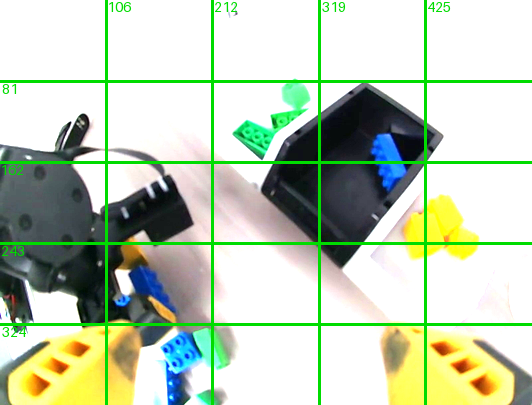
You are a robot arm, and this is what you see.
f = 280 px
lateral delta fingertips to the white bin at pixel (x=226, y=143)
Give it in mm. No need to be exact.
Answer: Left: 47 mm.
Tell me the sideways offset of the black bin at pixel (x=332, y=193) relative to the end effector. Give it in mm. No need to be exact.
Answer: Right: 79 mm.
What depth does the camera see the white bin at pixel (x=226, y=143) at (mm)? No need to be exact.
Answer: About 329 mm.
